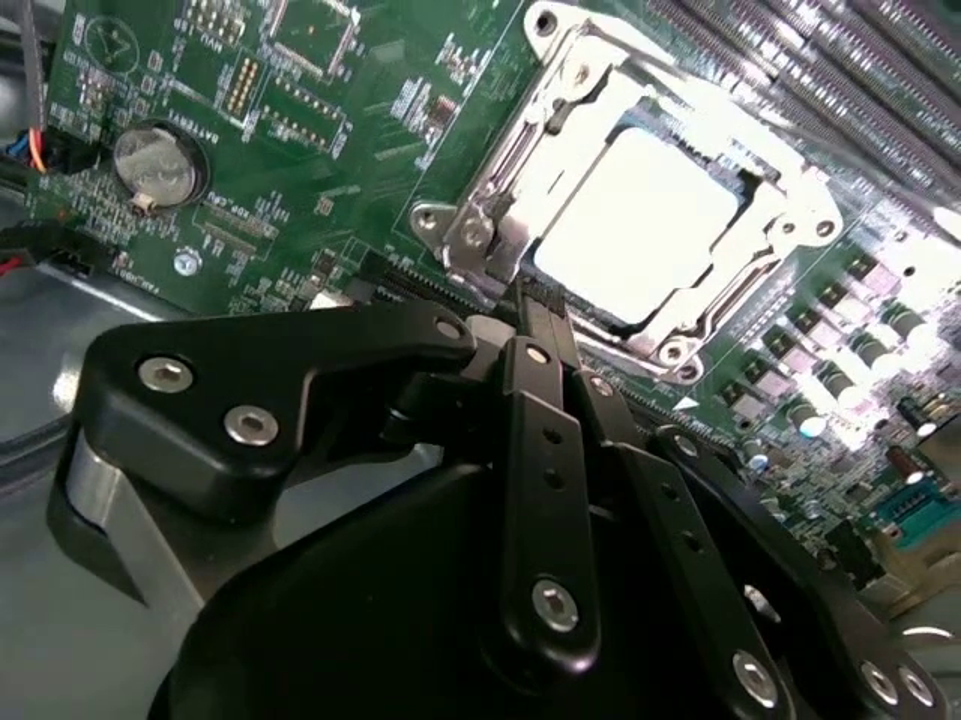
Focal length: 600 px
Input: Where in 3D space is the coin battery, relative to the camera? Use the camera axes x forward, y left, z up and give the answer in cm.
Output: (14.9, 8.2, 4.9)
